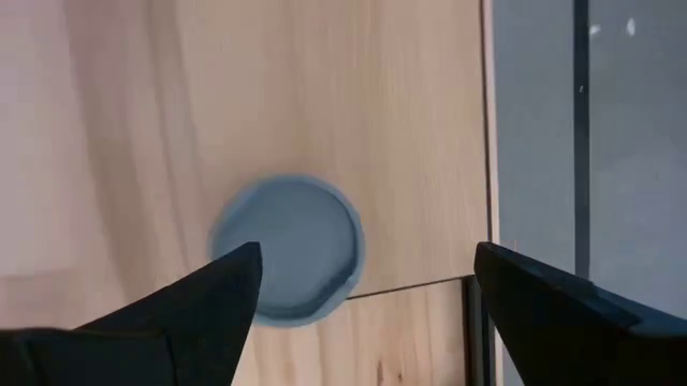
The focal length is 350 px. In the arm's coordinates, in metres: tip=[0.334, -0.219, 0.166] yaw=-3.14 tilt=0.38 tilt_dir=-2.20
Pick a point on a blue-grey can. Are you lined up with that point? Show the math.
Blue-grey can: at (287, 249)
Going straight down, the gripper lands at: (343, 232)
Error right in the picture ≈ -0.023 m
Error up in the picture ≈ -0.007 m
Picture right, in the arm's axes = (cos(yaw), sin(yaw)) = (cos(-3.14), sin(-3.14)) = (-1.000, -0.002)
Picture up, in the arm's axes = (-sin(yaw), cos(yaw)) = (0.002, -1.000)
Move = error right * picture right + error up * picture up = -0.023 * (-1.000, -0.002) + (-0.007) * (0.002, -1.000) = (0.023, 0.007) m
Goal = tip + move = (0.334, -0.219) + (0.023, 0.007) = (0.357, -0.212) m
Length of the move = sqrt(0.023^2 + 0.007^2) = 0.024 m
Lined up (within 0.02 m)? 0.024 >= 0.02, so no
